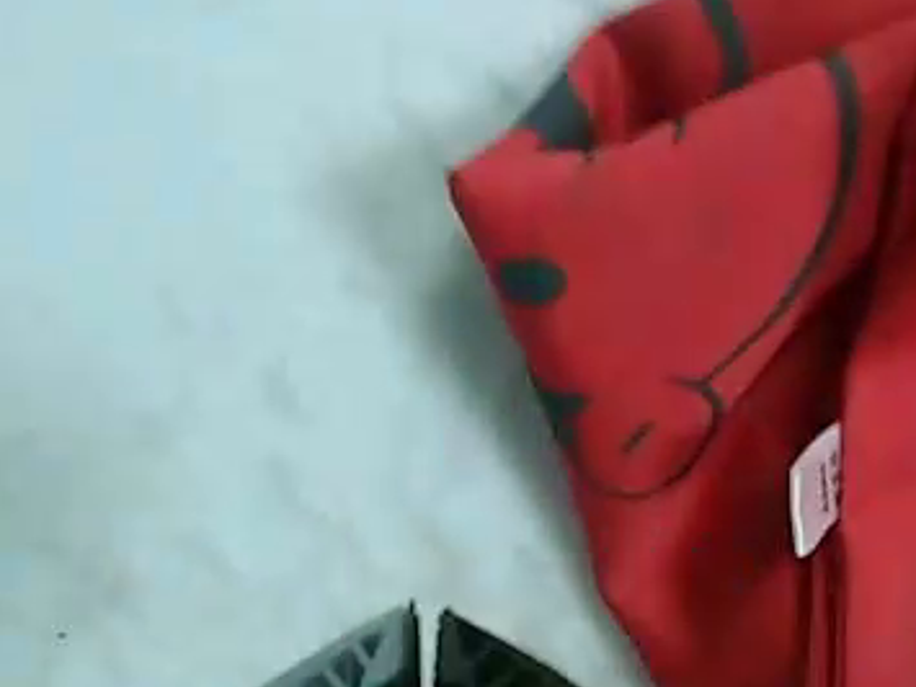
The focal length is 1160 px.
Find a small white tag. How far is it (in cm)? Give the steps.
Position in the image: (814, 489)
Edge pixels: (815, 437), (815, 548)
Apparent size = 548 - 437 = 111 px
Actual size ≈ 1.8 cm
Depth = focal length × actual size / apparent size = 1160 × 1.8 / 111 = 18.8 cm
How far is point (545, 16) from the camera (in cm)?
20.5
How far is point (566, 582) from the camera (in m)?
0.224
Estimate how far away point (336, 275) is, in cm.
21.6
